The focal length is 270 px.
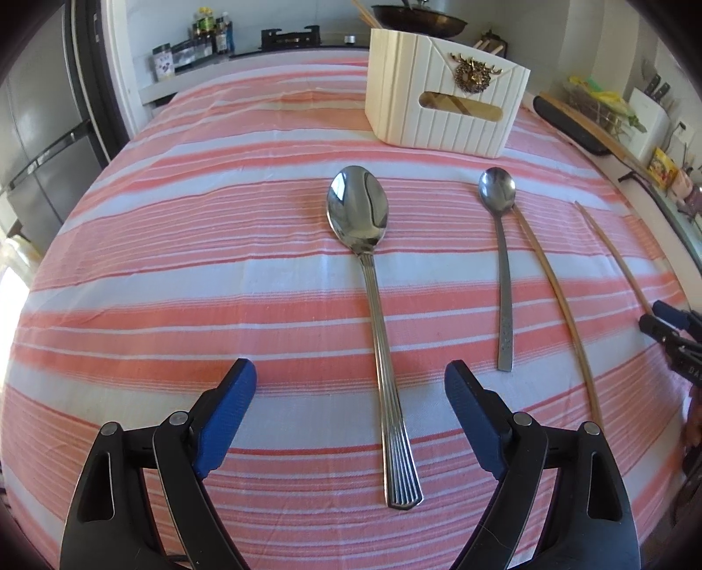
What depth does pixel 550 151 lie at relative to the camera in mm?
310

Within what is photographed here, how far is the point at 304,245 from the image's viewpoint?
6.52 inches

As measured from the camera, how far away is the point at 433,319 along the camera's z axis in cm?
14.0

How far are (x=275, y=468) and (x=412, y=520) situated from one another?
6.4 cm

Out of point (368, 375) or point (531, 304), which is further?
point (531, 304)

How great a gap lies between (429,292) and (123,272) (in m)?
0.212

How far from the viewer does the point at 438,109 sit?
0.697 ft

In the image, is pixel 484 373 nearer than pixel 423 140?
Yes

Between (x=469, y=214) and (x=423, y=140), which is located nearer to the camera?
(x=469, y=214)

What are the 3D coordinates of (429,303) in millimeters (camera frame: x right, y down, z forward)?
(45, 7, 146)

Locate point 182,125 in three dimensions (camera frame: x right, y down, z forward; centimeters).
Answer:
(-25.6, -25.4, 30.2)

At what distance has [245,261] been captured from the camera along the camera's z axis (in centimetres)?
15.7

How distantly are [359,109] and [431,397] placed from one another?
0.355 meters

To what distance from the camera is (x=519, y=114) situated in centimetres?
42.2

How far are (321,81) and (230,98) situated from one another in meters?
0.173

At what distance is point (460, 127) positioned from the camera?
0.227 m

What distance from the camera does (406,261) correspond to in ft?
0.533

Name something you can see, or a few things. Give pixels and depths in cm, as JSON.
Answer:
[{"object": "large spoon", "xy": [372, 281], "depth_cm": 15.2}, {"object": "small spoon", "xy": [505, 281], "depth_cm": 15.7}, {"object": "bent chopstick", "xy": [562, 301], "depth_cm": 14.8}, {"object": "white caddy", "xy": [442, 114], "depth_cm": 21.7}, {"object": "striped tablecloth", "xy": [174, 244], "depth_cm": 16.4}]
